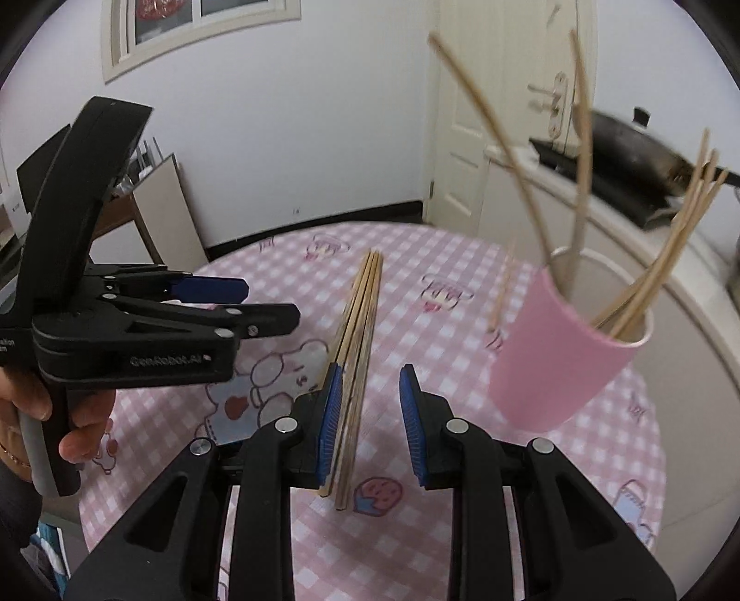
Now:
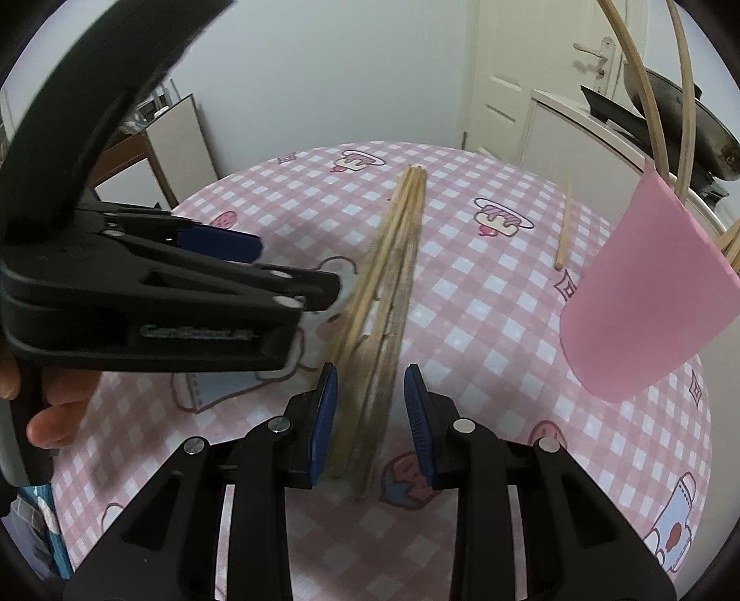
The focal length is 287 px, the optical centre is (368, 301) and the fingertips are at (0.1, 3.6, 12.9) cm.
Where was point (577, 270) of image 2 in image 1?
[508, 328]
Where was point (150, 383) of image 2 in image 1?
[163, 418]
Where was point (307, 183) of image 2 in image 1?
[285, 271]
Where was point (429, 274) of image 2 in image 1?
[383, 350]
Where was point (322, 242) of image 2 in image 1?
[302, 328]
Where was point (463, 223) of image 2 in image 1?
[411, 302]
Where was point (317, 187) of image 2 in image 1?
[294, 275]
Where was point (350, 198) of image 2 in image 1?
[322, 285]
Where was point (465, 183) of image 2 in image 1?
[416, 262]
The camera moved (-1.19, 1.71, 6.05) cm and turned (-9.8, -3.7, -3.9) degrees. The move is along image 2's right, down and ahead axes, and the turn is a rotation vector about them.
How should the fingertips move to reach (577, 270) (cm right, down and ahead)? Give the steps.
Match in image 1: (508, 328)
Lens distortion: too large to triangulate
Depth ≈ 17.1 cm
Right of the camera ≈ 15.5 cm
Down from the camera ≈ -2.3 cm
Offset = (right, down, depth) − fingertips = (15.5, -2.3, 17.1) − (0.1, 3.6, 12.9) = (15.4, -5.9, 4.2) cm
Between the fingers? no
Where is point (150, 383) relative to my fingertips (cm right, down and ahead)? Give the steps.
Match in image 1: (163, 418)
Lens distortion: too large to triangulate
Depth ≈ 13.0 cm
Right of the camera ≈ -13.1 cm
Down from the camera ≈ 4.9 cm
Offset = (right, down, depth) − fingertips = (-13.1, 4.9, 13.0) − (0.1, 3.6, 12.9) = (-13.2, 1.3, 0.1) cm
Between the fingers? no
